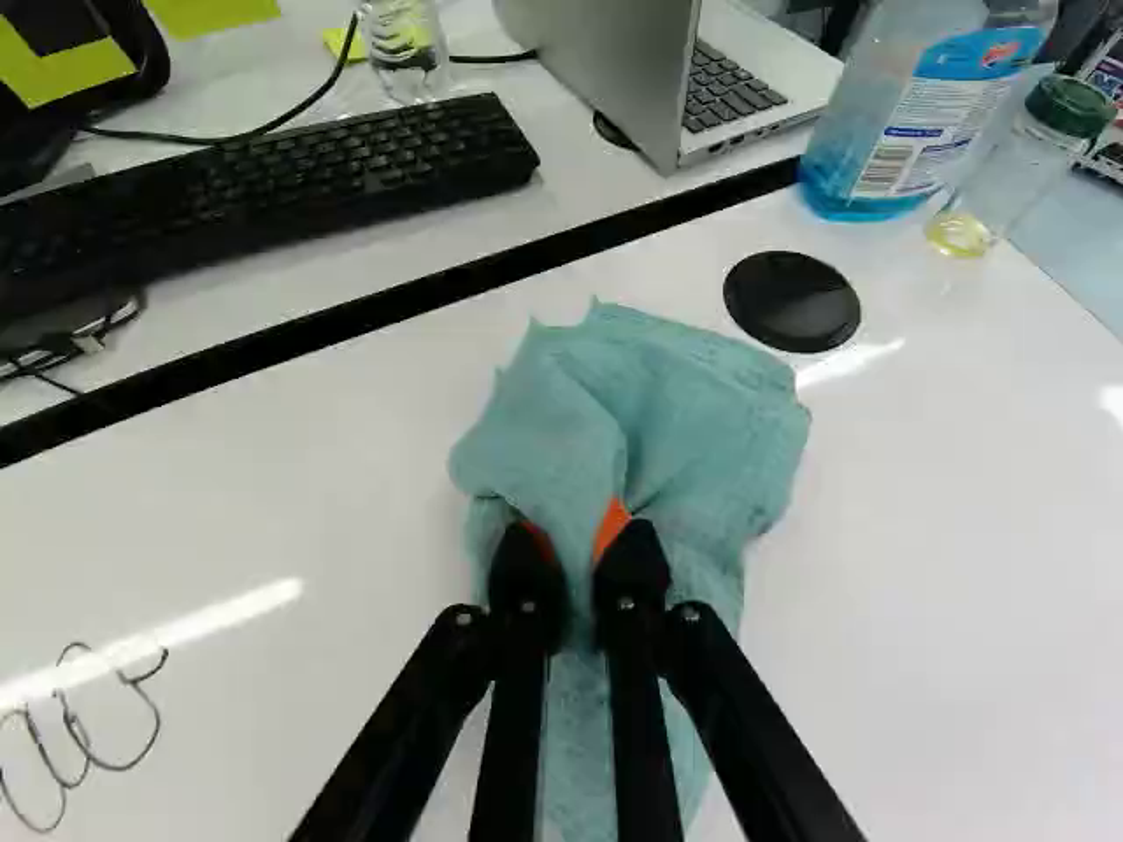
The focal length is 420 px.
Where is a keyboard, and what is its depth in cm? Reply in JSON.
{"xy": [264, 202], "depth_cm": 28.1}
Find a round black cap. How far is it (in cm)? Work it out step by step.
Pixel: (792, 302)
Edge pixels: (725, 302), (858, 302)
Span in pixels = 858 - 725 = 133 px
Physical span: about 9.1 cm
Distance = focal length * physical span / span in pixels = 420 * 9.1 / 133 = 28.7 cm
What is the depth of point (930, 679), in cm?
19.0
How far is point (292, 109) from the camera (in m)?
0.37
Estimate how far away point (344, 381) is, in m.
0.26
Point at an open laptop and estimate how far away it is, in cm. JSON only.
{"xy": [641, 72], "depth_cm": 29.5}
